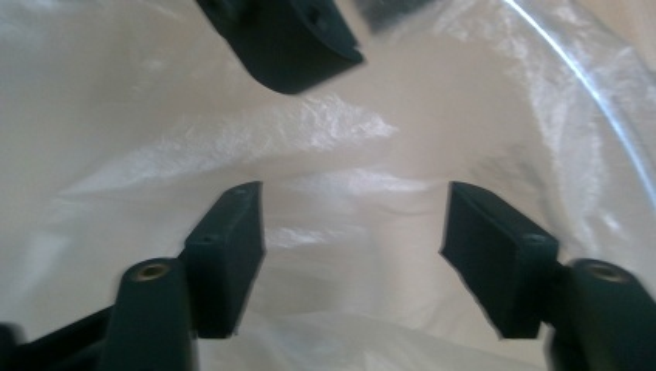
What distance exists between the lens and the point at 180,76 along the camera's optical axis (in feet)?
0.725

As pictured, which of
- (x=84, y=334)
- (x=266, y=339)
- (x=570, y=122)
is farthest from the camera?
(x=570, y=122)

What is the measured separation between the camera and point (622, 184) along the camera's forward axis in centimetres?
23.8

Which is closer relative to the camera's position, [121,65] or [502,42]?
[121,65]

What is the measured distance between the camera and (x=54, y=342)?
0.061 m

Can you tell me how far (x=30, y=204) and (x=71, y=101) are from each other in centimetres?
6.8

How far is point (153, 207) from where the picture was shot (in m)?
0.202

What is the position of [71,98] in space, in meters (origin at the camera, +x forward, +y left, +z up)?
(0.212, 0.162, 0.055)

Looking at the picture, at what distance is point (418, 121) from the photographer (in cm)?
23.1

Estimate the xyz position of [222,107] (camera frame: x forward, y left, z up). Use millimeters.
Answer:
(219, 69, 51)

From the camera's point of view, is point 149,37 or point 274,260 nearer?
point 274,260

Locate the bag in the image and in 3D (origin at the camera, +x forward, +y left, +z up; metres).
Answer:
[325, 130], at (0.223, 0.001, 0.036)

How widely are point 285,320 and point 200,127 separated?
0.429 ft

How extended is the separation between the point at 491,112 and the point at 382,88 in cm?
8.0

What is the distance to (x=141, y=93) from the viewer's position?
21.7cm

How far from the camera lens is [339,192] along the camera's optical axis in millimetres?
215

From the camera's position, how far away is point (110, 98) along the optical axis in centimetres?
21.4

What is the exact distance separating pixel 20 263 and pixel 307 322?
0.544 feet
